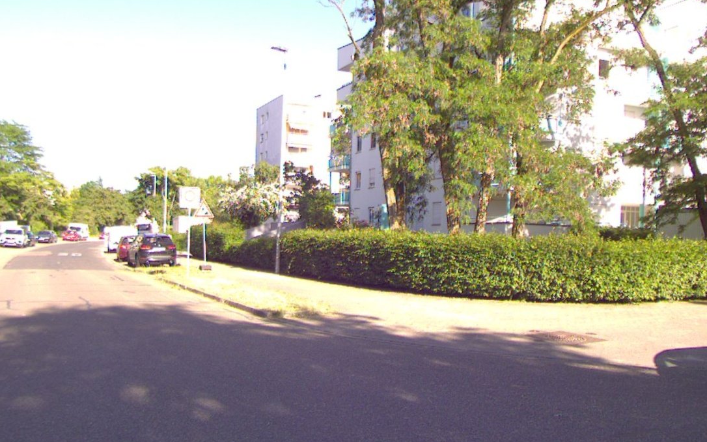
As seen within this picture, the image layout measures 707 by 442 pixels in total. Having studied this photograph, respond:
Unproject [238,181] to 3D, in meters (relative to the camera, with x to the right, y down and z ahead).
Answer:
(-11.09, -3.57, 61.34)

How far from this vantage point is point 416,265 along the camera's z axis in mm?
17195

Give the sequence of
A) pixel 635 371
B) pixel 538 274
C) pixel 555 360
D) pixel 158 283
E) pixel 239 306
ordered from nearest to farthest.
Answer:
pixel 635 371 < pixel 555 360 < pixel 239 306 < pixel 538 274 < pixel 158 283

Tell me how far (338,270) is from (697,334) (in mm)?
11540

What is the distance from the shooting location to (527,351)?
31.6 feet

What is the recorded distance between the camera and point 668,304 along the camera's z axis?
50.0ft

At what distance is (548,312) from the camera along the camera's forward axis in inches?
537

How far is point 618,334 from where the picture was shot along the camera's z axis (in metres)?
11.2

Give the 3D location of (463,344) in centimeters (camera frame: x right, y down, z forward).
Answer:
(170, 185, 1003)

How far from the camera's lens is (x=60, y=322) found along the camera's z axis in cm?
1046

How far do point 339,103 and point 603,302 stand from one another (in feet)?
32.2

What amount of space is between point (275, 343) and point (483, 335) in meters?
3.64

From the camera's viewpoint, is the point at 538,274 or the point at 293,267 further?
the point at 293,267

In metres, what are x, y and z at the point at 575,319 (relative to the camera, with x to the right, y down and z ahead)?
(4.29, 1.84, 12.64)

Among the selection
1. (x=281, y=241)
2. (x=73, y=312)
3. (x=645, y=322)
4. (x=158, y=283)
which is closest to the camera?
(x=73, y=312)

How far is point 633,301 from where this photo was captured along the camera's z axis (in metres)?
15.5

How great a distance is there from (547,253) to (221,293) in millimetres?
8044

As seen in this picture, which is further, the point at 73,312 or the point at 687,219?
the point at 687,219

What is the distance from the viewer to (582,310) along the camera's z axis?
45.6 ft

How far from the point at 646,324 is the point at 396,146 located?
10591 mm

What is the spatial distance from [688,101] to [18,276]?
2358 centimetres

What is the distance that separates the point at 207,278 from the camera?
19780 millimetres

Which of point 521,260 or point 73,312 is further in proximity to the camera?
point 521,260
